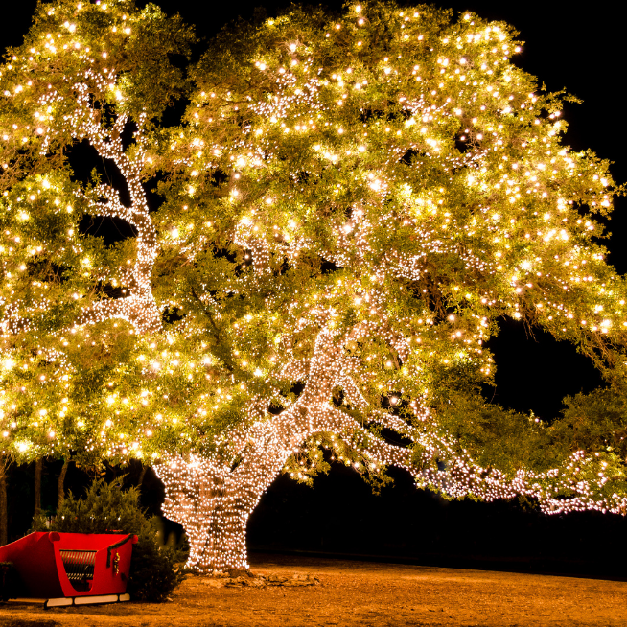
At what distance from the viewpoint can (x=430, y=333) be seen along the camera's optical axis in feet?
37.8

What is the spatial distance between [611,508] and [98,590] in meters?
8.30

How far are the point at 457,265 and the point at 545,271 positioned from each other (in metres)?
1.58

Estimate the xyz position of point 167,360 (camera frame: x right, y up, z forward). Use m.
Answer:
(-2.09, -0.68, 11.09)

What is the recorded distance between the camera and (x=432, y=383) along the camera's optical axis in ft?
37.4

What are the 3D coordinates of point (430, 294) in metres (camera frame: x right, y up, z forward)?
(2.07, 0.33, 13.83)

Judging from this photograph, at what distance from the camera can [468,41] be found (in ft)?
40.7

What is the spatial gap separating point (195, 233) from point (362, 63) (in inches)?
150

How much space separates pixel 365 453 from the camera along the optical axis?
13.6 metres

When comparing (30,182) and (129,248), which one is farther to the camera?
(129,248)

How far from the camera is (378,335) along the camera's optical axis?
501 inches

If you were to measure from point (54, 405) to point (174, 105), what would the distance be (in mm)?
5680

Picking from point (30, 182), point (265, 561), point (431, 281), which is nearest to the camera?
point (30, 182)

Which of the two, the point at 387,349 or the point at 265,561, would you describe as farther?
the point at 265,561

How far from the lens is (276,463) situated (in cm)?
1345

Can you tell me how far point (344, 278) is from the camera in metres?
11.3

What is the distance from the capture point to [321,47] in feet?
41.7

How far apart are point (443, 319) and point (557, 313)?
6.45 feet

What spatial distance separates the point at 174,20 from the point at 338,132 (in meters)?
3.66

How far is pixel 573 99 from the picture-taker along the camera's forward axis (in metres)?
12.7

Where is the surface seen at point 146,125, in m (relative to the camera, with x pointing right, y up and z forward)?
(-2.82, 3.18, 13.04)

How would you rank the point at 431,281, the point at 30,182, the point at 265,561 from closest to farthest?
the point at 30,182, the point at 431,281, the point at 265,561

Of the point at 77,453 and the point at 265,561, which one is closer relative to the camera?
the point at 77,453
